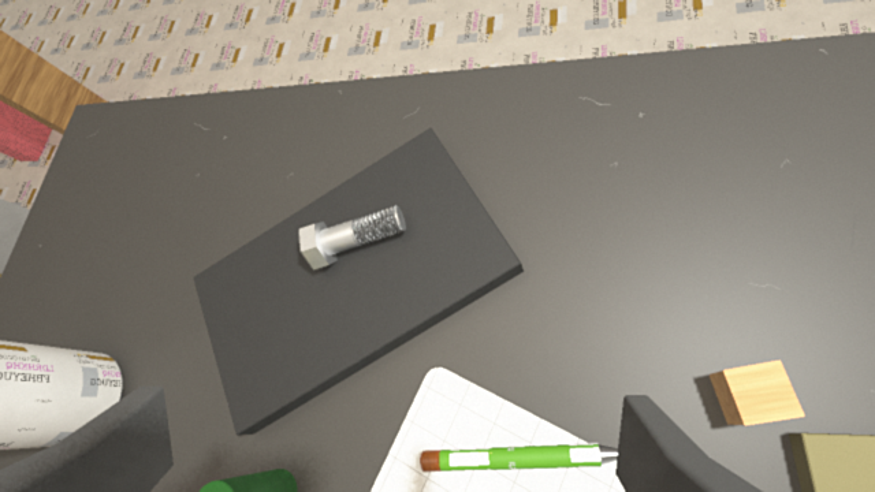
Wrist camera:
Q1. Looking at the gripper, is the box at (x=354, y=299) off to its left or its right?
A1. left

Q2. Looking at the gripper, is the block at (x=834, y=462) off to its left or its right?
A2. right

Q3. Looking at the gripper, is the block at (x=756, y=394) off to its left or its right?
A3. right

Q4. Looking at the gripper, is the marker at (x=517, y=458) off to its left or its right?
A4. right

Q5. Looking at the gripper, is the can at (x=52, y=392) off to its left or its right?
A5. left

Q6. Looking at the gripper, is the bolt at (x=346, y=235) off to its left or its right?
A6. left

